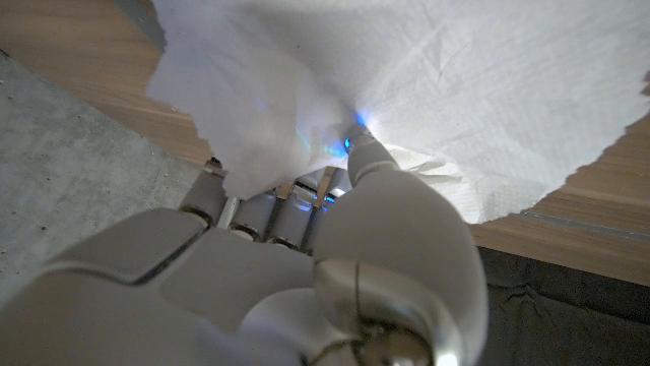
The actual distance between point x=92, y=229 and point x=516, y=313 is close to 84.7 centimeters.
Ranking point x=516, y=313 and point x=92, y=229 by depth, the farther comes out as point x=516, y=313.
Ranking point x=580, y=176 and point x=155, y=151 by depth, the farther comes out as point x=155, y=151.
